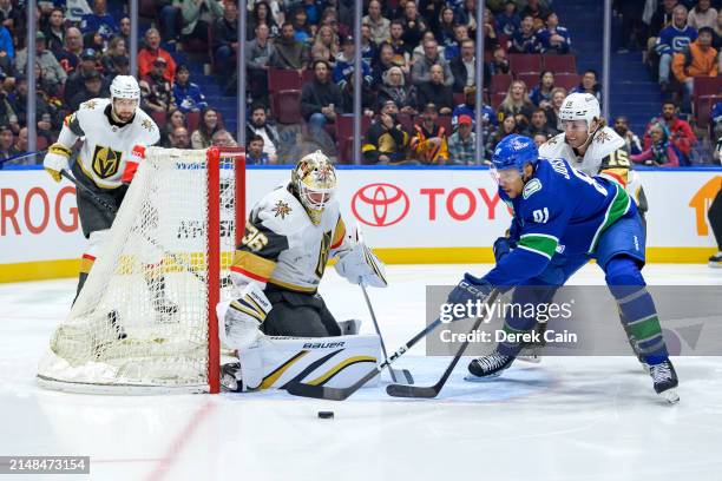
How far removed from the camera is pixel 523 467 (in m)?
7.25

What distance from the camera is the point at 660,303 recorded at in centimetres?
1479

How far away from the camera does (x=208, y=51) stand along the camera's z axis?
18.2 m

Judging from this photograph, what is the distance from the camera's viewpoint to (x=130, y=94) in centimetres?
1170

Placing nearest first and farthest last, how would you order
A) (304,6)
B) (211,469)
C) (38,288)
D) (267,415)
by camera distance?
(211,469) → (267,415) → (38,288) → (304,6)

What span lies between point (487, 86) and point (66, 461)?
1212 cm

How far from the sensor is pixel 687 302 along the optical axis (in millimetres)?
14359

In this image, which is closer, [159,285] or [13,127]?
[159,285]

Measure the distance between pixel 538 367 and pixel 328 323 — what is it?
3.86 ft

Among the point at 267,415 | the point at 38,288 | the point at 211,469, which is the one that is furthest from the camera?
the point at 38,288

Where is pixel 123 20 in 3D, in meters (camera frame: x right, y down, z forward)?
(-1.55, -1.43, 17.47)

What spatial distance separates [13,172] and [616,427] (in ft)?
26.9

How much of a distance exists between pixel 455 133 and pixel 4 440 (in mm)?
11484

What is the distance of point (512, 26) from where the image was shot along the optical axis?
64.9 feet

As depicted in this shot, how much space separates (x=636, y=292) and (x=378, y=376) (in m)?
1.08

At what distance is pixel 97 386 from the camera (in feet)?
30.1

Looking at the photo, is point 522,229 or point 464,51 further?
point 464,51

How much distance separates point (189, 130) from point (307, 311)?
858 cm

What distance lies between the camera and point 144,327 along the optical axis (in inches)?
374

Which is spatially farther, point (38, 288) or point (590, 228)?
point (38, 288)

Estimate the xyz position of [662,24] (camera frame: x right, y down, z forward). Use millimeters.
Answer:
(2301, -1653, 20453)

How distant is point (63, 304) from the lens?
14.4 m

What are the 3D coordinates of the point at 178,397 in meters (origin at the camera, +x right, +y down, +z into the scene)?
(-0.61, 0.53, 9.00)
